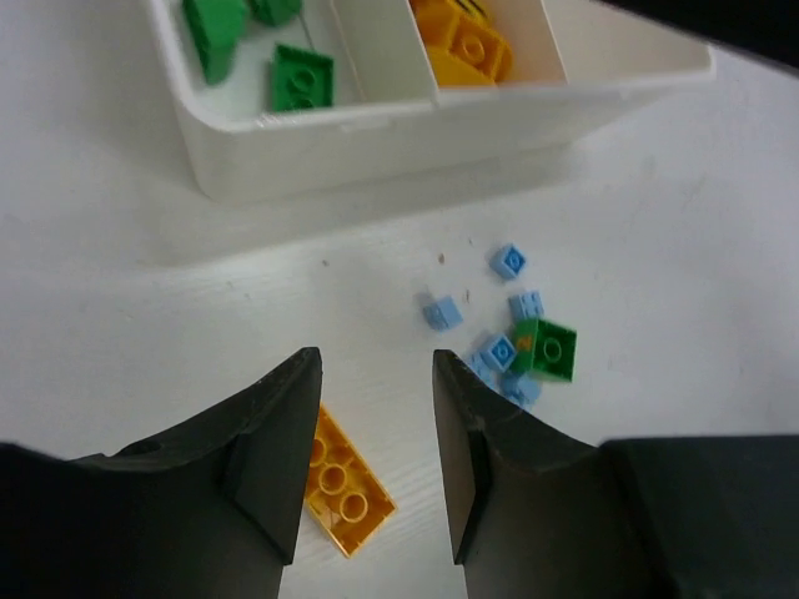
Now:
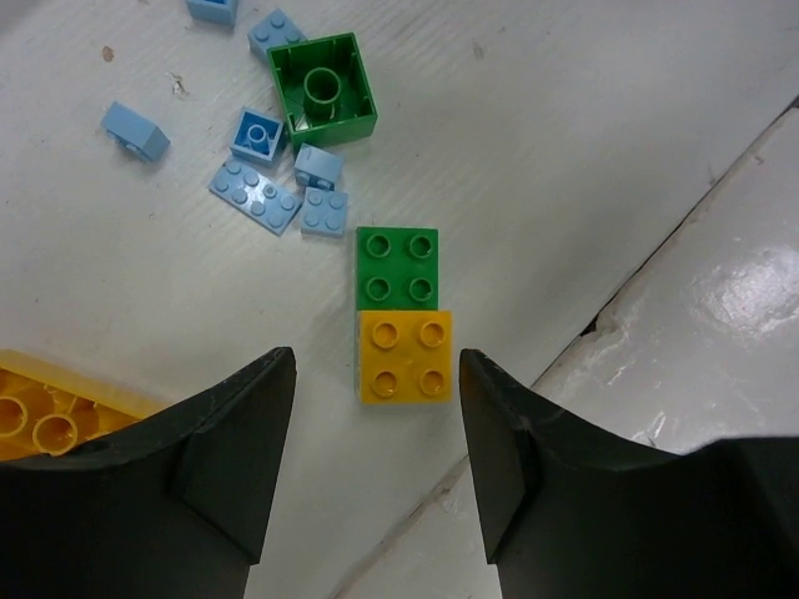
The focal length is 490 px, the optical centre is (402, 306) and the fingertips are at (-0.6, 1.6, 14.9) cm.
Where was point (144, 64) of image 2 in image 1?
[456, 274]
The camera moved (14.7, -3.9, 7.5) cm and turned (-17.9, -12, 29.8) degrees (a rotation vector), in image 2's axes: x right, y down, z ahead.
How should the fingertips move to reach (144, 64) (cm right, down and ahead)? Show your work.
Same point in image 1: (456, 274)
Lens distortion: small
With the camera's turn undone = (456, 274) rotated by (17.9, 12, -29.8) degrees = (500, 58)
Parallax in x = 500 - 144 = 356 px
Pixels from centre = 500 - 402 = 98 px
Depth = (focal length * move right - pixels from centre * move ahead) / parallax = (490 * 14.7 - 98 * 7.5) / 356 = (7203 - 735) / 356 = 6468 / 356 = 18.2 cm
Right of the camera: about -9.8 cm
Down from the camera: about -9.2 cm
From the fingertips = (right, down, depth) - fingertips = (-9.8, -9.2, 18.2) - (-0.6, 1.6, 14.9) = (-9.2, -10.8, 3.3) cm
Is that point where the fingertips would close? no
